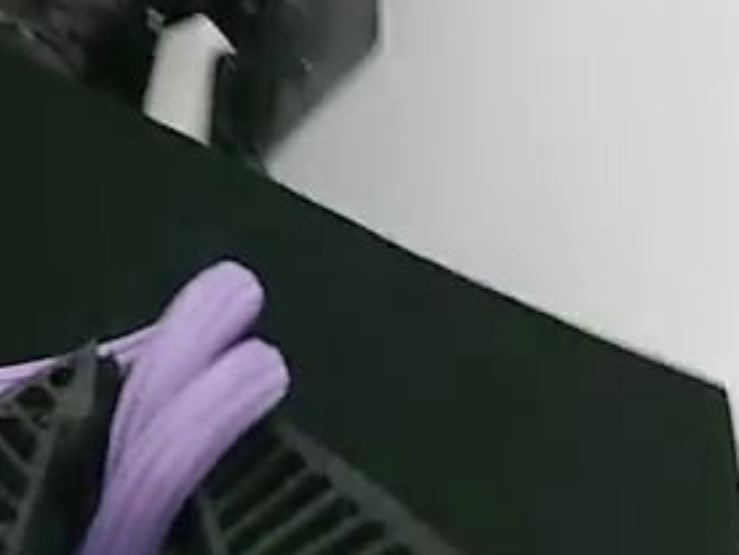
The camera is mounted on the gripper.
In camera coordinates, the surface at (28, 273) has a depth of 0.618 m.
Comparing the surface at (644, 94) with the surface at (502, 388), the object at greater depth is the surface at (644, 94).
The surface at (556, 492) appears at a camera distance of 0.770 m.
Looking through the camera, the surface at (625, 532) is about 0.785 m away.
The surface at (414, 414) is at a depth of 0.737 m.
